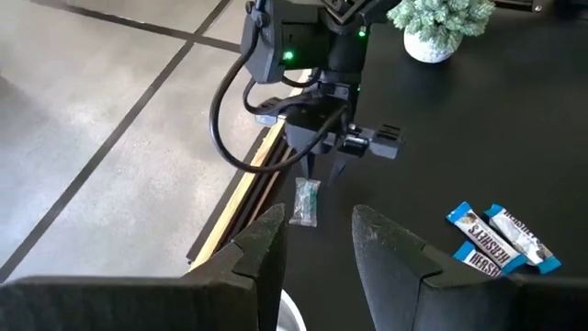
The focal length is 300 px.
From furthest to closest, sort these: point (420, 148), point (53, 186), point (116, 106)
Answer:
point (116, 106), point (53, 186), point (420, 148)

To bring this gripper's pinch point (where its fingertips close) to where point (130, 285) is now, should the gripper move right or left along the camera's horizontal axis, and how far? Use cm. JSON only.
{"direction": "left", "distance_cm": 3.0}

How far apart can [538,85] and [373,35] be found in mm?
292

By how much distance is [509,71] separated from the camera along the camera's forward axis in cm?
49.6

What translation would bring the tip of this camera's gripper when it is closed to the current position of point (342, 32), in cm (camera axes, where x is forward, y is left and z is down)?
(16.4, -3.3, -14.4)

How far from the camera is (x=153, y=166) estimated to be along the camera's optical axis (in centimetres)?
156.9

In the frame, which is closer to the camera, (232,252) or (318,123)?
(232,252)

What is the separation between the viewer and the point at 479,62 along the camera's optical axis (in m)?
0.514

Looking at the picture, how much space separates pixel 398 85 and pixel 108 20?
2.614m

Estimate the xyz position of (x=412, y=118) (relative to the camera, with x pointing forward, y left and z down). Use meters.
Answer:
(0.480, -0.188, -0.081)

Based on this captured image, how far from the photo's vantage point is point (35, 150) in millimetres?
1744

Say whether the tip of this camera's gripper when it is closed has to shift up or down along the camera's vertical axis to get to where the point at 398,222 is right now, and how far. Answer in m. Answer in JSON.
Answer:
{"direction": "down", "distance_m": 0.056}

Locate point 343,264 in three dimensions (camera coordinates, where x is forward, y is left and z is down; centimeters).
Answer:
(38.9, -6.2, 12.6)

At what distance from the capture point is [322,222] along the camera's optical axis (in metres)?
0.421

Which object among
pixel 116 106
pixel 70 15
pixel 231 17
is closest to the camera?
pixel 116 106

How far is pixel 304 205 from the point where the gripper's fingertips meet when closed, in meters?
0.322

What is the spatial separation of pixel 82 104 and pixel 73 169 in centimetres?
50.1

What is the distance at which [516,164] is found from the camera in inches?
16.53

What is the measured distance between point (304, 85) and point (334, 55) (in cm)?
5.0

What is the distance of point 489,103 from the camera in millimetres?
473

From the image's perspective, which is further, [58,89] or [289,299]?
[58,89]

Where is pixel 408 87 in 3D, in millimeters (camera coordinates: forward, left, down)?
(510, -193, -138)

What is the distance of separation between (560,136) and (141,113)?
74.80 inches

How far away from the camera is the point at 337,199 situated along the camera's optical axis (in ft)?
1.421

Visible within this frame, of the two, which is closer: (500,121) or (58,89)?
(500,121)

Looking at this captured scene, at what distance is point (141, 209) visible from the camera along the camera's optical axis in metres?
1.455

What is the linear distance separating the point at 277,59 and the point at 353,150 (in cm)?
14.0
